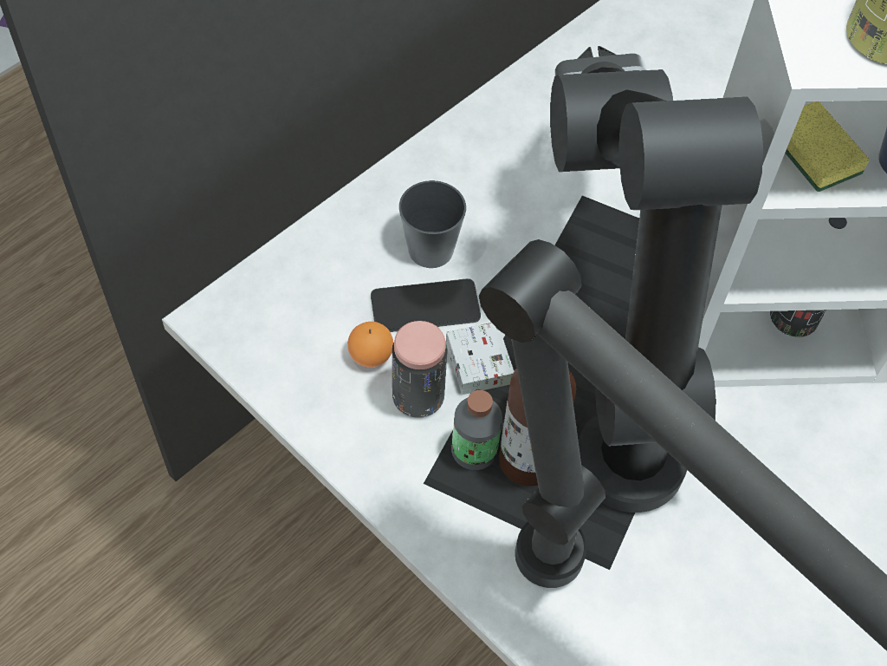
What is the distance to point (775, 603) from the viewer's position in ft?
4.871

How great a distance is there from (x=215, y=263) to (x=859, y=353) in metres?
0.956

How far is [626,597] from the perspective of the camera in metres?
1.482

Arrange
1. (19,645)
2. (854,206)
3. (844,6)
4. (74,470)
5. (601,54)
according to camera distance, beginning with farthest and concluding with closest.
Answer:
1. (74,470)
2. (19,645)
3. (601,54)
4. (854,206)
5. (844,6)

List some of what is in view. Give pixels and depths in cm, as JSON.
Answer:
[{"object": "jar", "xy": [418, 368], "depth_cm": 149.7}, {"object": "phone", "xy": [426, 303], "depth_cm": 168.7}]

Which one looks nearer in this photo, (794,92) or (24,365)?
(794,92)

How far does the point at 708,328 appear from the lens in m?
1.512

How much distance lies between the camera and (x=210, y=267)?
191.3 cm

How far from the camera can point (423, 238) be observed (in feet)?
5.428

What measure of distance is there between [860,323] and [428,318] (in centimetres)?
58.6

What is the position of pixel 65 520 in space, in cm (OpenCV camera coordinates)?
(-68.5, 34.0, 224.5)

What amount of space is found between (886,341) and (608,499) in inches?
16.70

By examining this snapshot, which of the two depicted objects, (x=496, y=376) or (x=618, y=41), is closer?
(x=496, y=376)

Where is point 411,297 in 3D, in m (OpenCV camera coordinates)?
(-0.044, -0.048, 1.691)

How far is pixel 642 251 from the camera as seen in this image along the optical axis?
127.7 centimetres

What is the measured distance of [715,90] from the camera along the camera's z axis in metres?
1.924

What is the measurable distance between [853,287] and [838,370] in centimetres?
18.7

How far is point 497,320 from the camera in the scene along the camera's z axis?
112.0 cm
